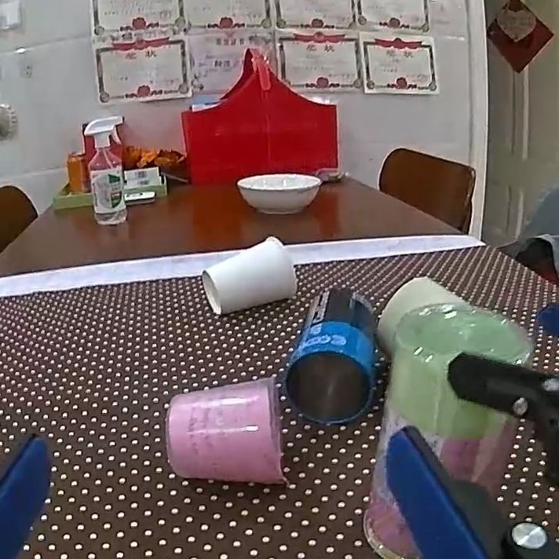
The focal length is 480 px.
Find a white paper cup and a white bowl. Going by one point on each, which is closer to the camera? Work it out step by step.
White paper cup: at (257, 275), depth ≈ 52.0 cm
White bowl: at (275, 194), depth ≈ 90.8 cm
Compare the depths: 52.0 < 90.8
Answer: white paper cup
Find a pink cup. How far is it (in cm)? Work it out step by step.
Pixel: (222, 432)
Opposite edges: (167, 439), (279, 430)
Apparent size = √((279 - 167)² + (439 - 430)²) = 112 px
Real size ≈ 6.9 cm
Distance = focal length · real size / apparent size = 480 · 6.9 / 112 = 29.6 cm
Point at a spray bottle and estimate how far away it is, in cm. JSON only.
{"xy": [104, 169], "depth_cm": 93.7}
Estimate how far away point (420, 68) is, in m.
1.381
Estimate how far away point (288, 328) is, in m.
0.500
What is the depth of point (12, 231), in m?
1.082
